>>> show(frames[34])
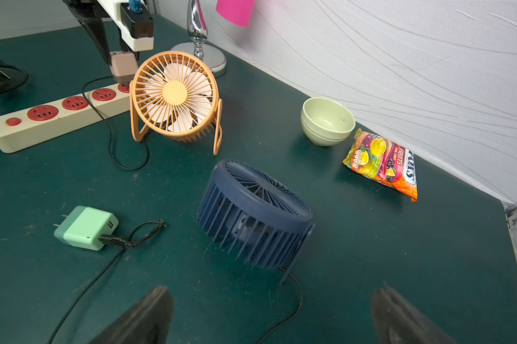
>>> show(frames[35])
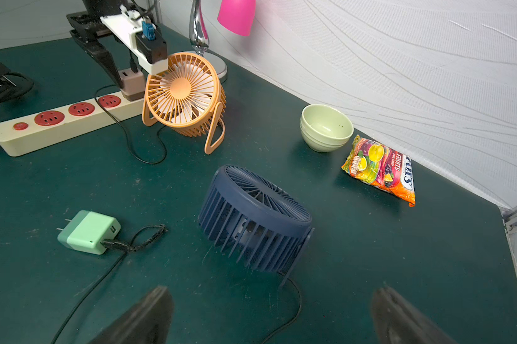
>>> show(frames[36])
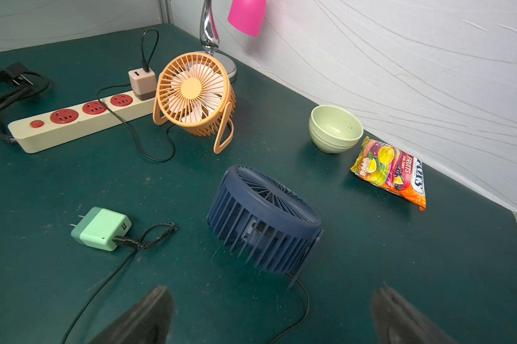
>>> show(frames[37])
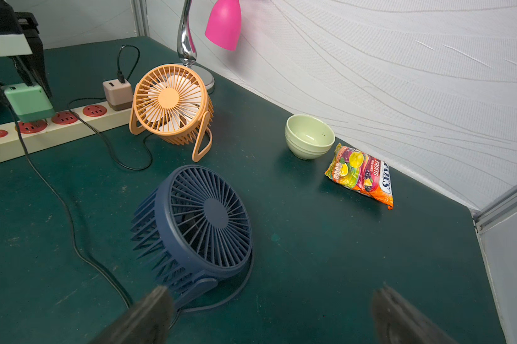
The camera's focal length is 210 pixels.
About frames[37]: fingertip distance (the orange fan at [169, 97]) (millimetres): 391
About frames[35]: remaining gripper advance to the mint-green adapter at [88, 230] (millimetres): 142
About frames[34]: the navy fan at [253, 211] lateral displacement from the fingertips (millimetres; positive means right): -18
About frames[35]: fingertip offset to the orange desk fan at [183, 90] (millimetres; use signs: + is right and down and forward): -154, -54, +335
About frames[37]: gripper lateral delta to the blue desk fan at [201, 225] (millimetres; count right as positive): -75
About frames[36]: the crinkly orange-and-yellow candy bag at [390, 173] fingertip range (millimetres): 417
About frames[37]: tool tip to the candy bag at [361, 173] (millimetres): 424
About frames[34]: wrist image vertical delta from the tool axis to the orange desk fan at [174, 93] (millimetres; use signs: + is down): -52
